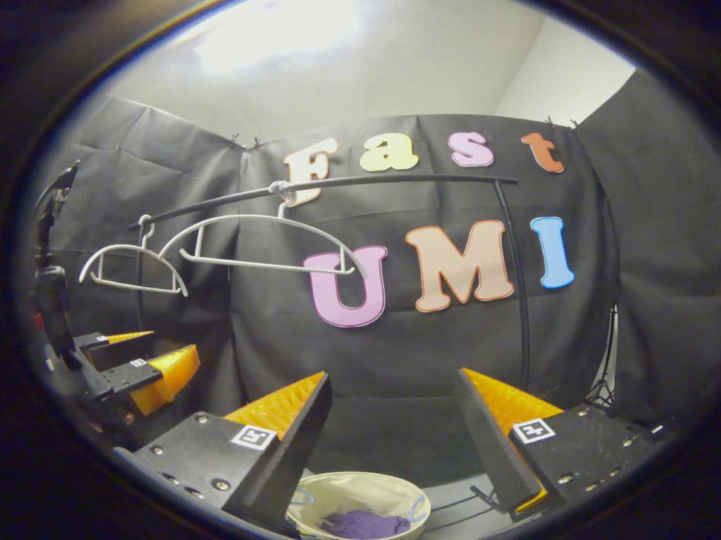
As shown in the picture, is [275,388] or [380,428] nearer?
[380,428]

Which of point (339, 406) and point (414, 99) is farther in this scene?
point (414, 99)

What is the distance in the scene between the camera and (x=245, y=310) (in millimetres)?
813

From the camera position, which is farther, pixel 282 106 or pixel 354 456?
pixel 282 106

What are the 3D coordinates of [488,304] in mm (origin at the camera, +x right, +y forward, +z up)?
(413, 692, -129)

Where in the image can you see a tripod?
(601, 375)

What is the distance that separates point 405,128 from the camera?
0.904 metres

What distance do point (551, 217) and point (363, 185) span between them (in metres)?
0.748

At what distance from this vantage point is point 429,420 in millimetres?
645

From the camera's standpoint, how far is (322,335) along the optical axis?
0.780 meters

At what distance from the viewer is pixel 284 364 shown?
0.777m

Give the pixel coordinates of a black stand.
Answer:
(49, 284)

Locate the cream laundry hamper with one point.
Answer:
[328, 494]

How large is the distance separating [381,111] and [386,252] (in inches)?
57.41

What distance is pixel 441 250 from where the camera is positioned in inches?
29.07

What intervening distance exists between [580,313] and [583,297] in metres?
0.070

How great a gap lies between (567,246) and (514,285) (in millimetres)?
307

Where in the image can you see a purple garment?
(365, 522)

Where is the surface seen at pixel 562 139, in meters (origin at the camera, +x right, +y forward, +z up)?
(1.013, 0.727, 0.807)

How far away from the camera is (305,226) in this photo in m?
0.449

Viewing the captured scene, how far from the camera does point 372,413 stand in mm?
683
